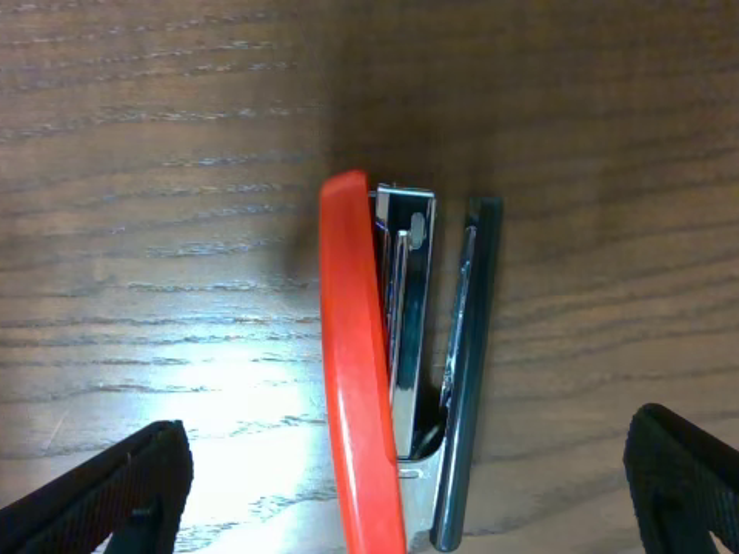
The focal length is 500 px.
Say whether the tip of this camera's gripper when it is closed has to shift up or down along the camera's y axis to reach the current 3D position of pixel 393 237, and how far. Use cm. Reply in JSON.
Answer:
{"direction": "up", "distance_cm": 4.3}

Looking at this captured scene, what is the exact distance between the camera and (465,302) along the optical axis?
12.3 cm

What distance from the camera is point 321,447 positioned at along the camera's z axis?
0.474 ft

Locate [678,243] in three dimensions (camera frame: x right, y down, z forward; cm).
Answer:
(8.0, -0.9, 12.4)

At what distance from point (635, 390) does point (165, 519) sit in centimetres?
12.0

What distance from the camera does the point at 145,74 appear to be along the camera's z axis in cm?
12.0

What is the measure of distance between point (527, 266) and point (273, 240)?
0.216ft

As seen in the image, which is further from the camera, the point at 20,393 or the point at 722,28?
the point at 20,393

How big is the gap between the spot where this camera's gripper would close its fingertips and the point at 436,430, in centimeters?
3.4

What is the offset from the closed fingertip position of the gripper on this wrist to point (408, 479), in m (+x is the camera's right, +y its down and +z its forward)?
(0.006, 0.016, 0.030)

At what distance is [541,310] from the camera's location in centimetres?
13.1

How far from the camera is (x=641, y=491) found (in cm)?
8.7

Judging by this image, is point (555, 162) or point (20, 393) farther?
point (20, 393)

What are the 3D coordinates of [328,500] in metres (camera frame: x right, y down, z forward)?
(-0.012, 0.067, 0.149)

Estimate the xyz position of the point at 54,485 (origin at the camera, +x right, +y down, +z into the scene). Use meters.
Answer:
(-0.042, 0.028, 0.068)

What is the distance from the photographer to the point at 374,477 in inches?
4.74

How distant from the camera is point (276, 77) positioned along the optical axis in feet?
0.390

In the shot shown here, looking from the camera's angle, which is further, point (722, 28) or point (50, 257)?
point (50, 257)

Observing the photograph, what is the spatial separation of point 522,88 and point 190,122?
8.0 centimetres

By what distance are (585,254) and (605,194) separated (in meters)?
0.016

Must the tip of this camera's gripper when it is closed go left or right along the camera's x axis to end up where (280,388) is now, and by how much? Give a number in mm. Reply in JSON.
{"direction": "left", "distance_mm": 28}

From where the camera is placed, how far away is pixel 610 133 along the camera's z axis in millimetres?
118

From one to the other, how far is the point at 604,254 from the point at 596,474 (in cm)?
6.6

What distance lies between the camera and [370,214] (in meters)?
0.109

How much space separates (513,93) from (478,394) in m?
0.075
